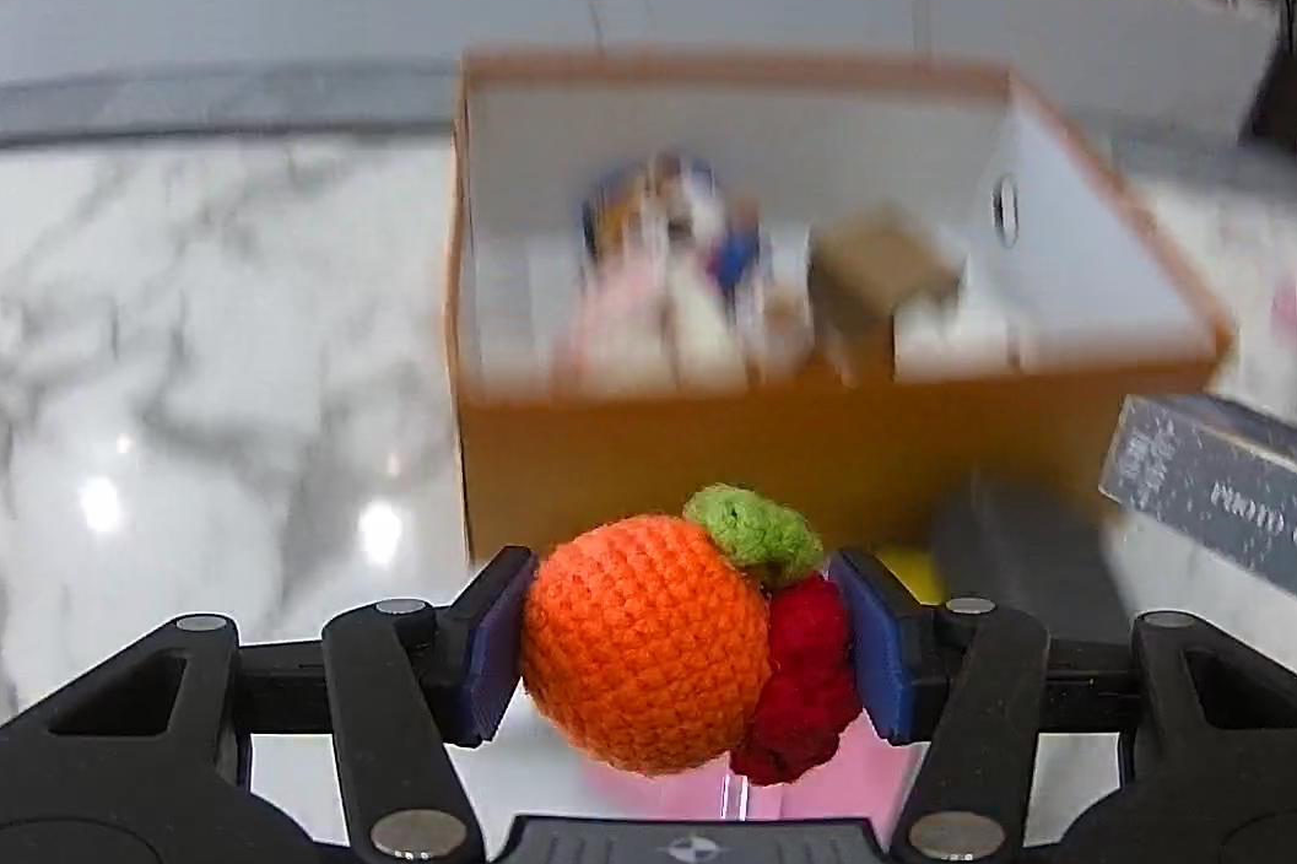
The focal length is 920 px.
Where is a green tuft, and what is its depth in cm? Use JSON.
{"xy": [757, 535], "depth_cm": 13.1}
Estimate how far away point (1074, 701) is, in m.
0.091
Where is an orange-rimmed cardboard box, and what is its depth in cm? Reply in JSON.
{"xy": [825, 141], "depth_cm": 46.7}
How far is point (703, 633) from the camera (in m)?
0.120
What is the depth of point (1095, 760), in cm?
30.1
